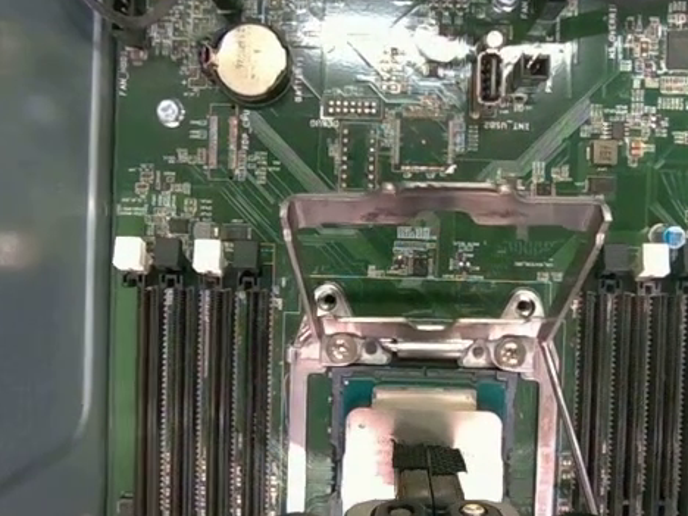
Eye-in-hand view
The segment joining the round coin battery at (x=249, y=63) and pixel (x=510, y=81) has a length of 0.074 metres.
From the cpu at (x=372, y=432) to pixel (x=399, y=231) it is 0.056 metres.
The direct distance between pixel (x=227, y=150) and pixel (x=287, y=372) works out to 0.066 metres.
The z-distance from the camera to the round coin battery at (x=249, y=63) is 0.162 metres.
